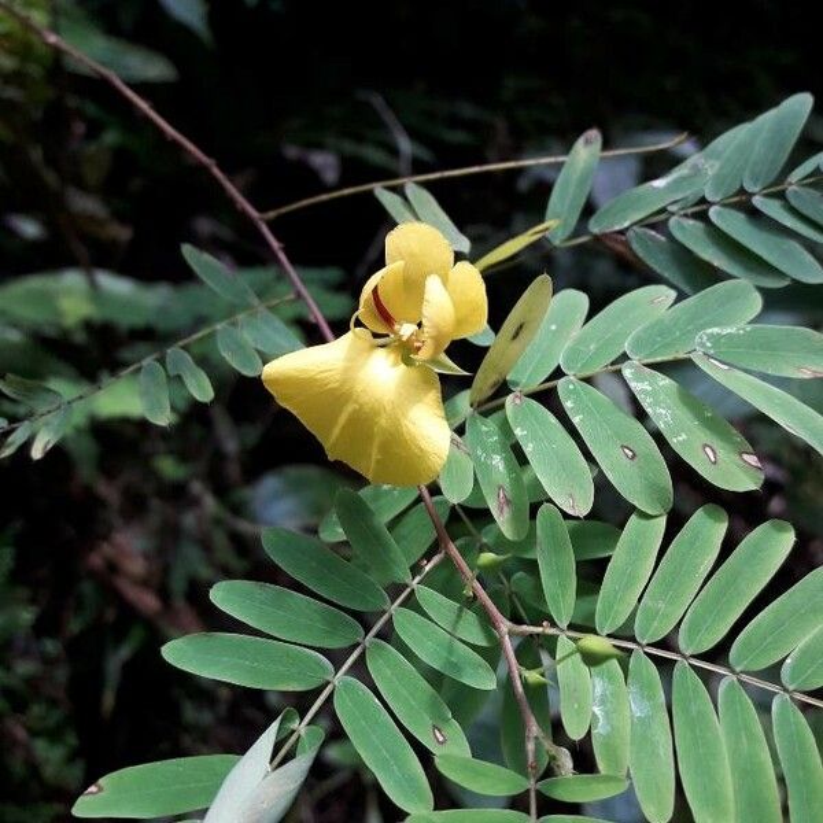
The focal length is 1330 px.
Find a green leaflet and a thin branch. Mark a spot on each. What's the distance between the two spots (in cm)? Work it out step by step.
Green leaflet: at (248, 661), depth ≈ 19.3 cm
Thin branch: at (460, 173), depth ≈ 25.3 cm
Gap across the image ≈ 8.8 cm
Depth gap = 25.3 − 19.3 = 6.0 cm
Total distance = √(gap across the image² + depth gap²) = √(8.8² + 6.0²) = 10.7 cm
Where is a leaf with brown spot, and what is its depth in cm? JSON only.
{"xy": [694, 431], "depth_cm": 20.3}
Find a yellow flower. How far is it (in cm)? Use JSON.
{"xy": [387, 362], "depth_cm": 19.8}
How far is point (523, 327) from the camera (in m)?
0.197
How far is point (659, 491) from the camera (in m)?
0.199
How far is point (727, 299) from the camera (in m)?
0.214
